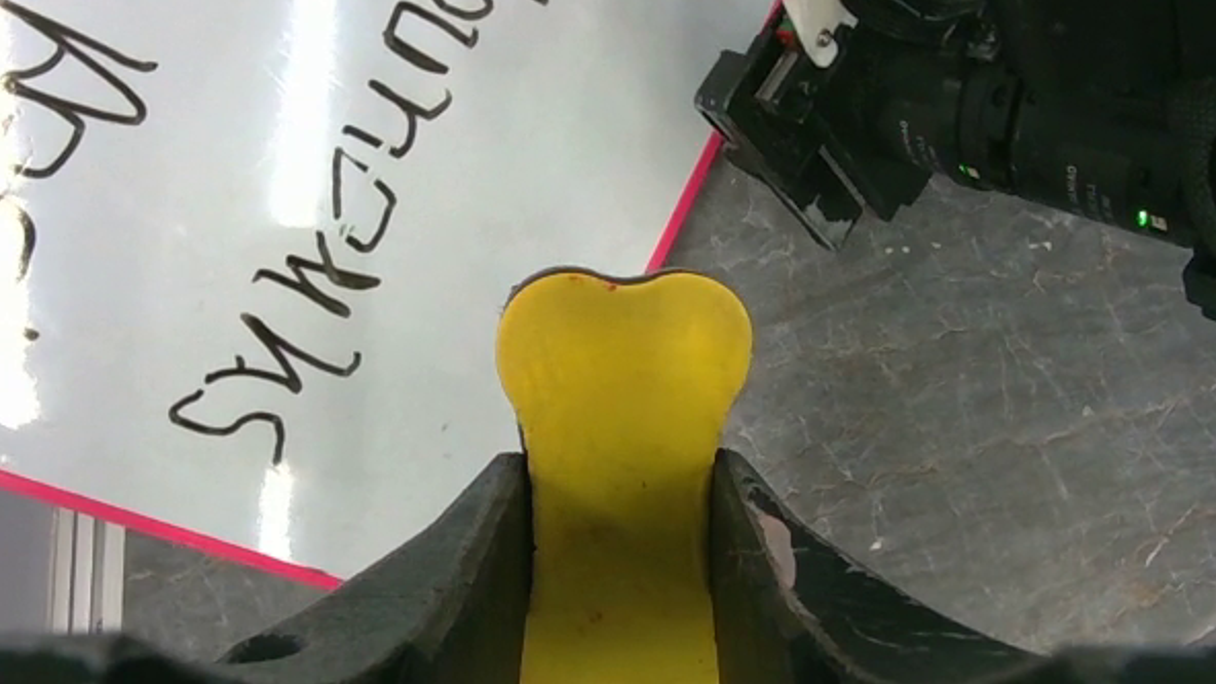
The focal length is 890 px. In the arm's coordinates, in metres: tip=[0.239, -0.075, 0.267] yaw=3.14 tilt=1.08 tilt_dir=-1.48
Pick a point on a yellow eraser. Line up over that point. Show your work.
Yellow eraser: at (619, 350)
Spot straight below the gripper: (618, 472)
Error right in the image ≈ 0.005 m
Error up in the image ≈ 0.016 m
Image right, in the arm's axes = (cos(yaw), sin(yaw)) = (cos(3.14), sin(3.14)) = (-1.000, 0.002)
Image up, in the arm's axes = (-sin(yaw), cos(yaw)) = (-0.002, -1.000)
Move = error right × image right + error up × image up = 0.005 × (-1.000, 0.002) + 0.016 × (-0.002, -1.000) = (-0.005, -0.016) m
Goal = tip + move = (0.239, -0.075) + (-0.005, -0.016) = (0.234, -0.091) m
Length of the move = √((-0.005)² + (-0.016)²) = 0.017 m
Already lined up (within 0.02 m)? 0.017 < 0.02, so yes
